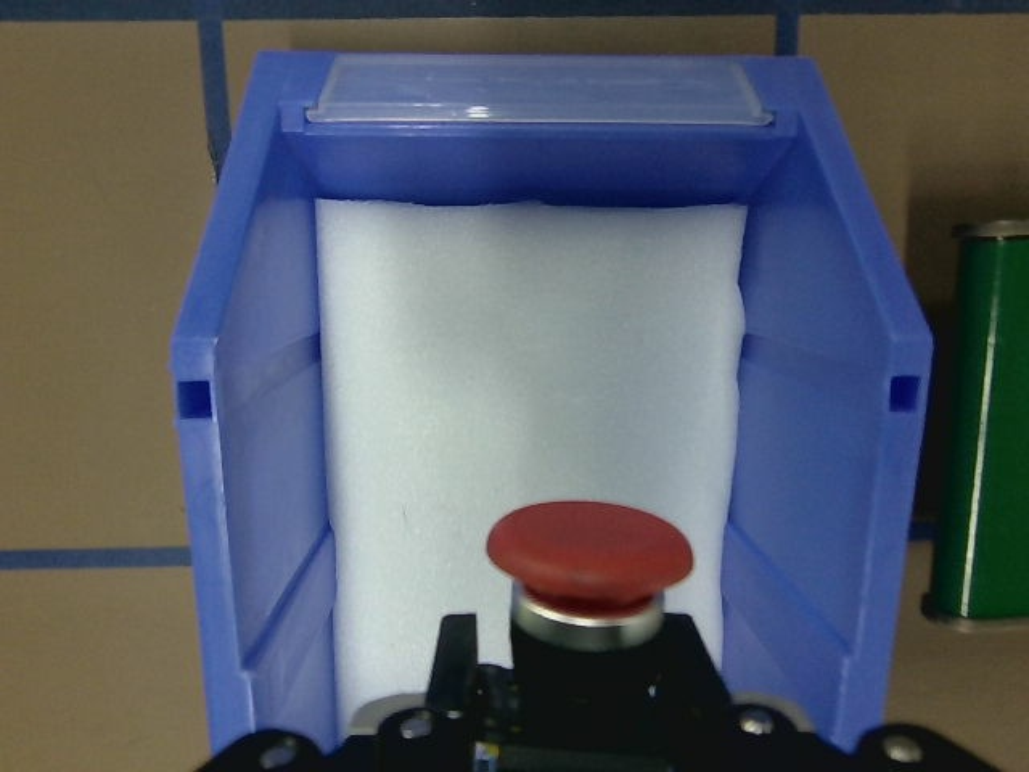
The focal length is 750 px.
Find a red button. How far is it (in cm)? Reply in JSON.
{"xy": [595, 555], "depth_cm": 14.4}
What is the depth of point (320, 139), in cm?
25.5
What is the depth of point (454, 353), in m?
0.30
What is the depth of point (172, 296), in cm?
32.5
